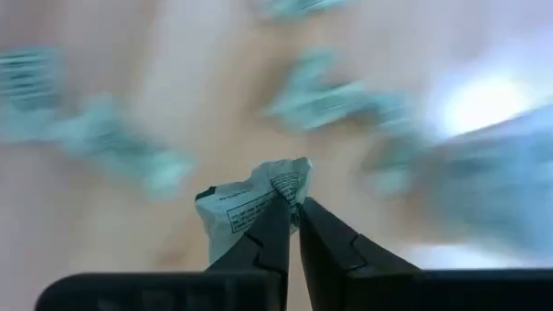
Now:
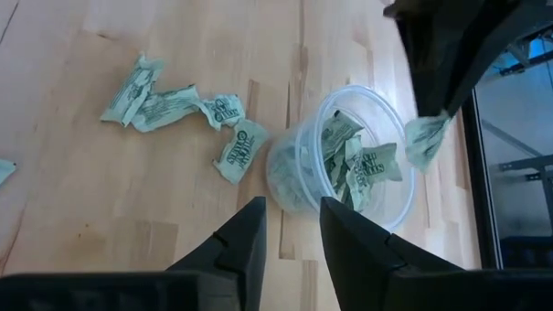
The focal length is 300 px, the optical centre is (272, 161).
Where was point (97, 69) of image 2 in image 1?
[265, 57]
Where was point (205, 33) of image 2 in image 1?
[370, 16]
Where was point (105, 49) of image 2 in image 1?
[273, 36]
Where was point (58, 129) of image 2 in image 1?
[229, 122]
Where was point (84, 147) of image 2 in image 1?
[251, 143]
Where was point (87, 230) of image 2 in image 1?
hidden
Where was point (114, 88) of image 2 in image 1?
[281, 78]
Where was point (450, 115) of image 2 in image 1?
out of view
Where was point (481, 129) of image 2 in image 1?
out of view
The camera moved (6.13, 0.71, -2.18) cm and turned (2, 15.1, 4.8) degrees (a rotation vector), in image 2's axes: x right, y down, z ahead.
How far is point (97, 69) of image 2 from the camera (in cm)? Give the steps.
In image 1: (265, 57)
Lens distortion: small
Without the rotation = (265, 57) rotated by (-2, -15.1, -4.8) degrees = (175, 69)
Disparity in x = 175 - 97 = 78 px
Pixels from centre = 175 - 272 = -97 px
Depth = (focal length * move right - pixels from centre * move ahead) / disparity = (300 * 6.13 - (-97) * (-2.18)) / 78 = (1839 - 211.46) / 78 = 1627.54 / 78 = 20.9 cm
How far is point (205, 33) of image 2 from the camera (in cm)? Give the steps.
In image 1: (370, 16)
Lens distortion: small
Without the rotation = (370, 16) rotated by (-2, -15.1, -4.8) degrees = (276, 31)
Disparity in x = 276 - 205 = 71 px
Pixels from centre = 276 - 272 = 4 px
Depth = (focal length * move right - pixels from centre * move ahead) / disparity = (300 * 6.13 - 4 * (-2.18)) / 71 = (1839 - (-8.72)) / 71 = 1847.72 / 71 = 26.0 cm
